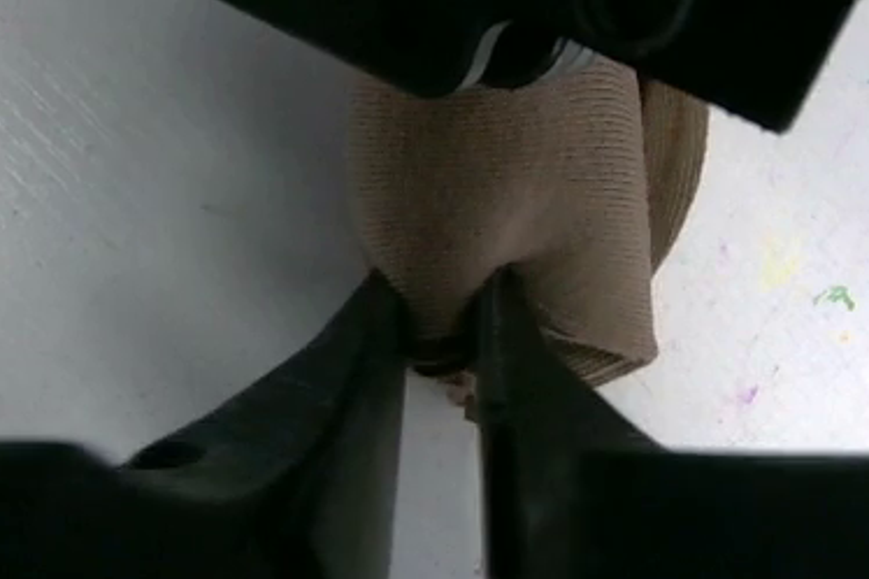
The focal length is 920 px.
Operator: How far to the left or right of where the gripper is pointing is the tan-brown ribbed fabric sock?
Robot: 0.017 m right
